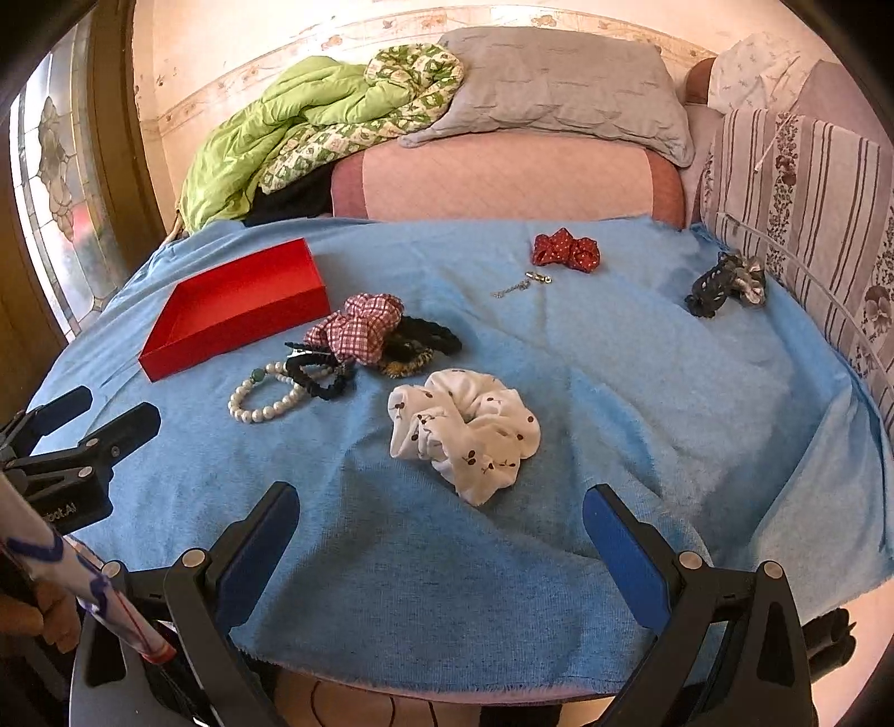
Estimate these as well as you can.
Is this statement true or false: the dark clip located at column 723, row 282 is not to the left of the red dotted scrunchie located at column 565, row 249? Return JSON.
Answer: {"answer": "true"}
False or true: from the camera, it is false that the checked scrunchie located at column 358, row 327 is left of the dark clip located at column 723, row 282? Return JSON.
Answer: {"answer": "false"}
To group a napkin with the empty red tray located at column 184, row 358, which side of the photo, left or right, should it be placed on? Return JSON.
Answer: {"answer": "left"}
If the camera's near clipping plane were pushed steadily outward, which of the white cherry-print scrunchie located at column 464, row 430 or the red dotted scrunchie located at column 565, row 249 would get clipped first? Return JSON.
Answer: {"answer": "the white cherry-print scrunchie"}
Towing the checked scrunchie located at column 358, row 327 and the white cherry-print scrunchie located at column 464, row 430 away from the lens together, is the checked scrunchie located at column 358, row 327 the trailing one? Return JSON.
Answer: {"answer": "no"}
